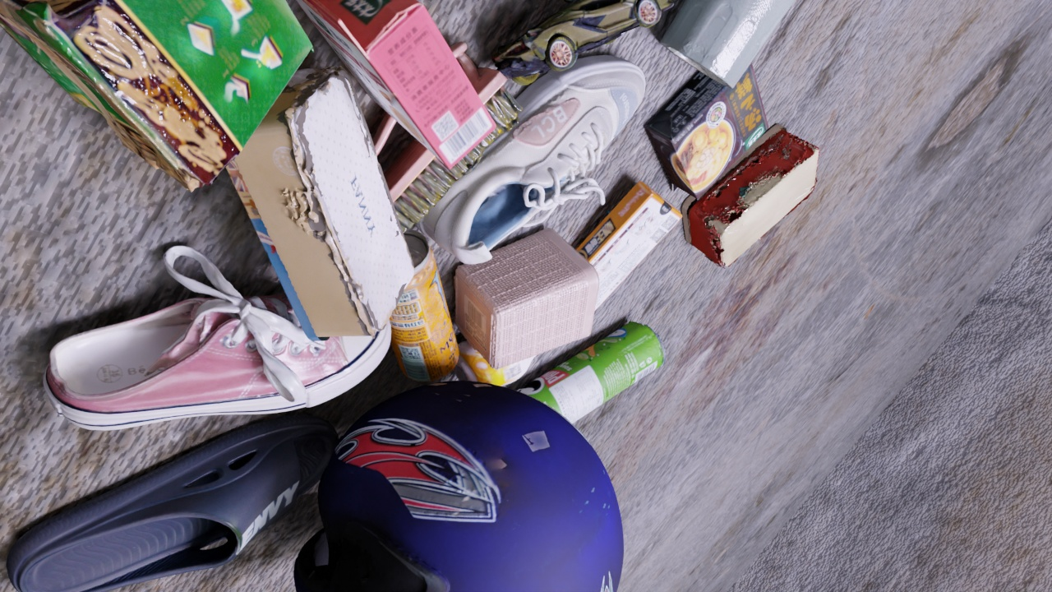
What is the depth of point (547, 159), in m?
0.583
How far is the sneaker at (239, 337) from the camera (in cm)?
53.2
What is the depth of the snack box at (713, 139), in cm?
78.8
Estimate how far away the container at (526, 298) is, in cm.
72.3
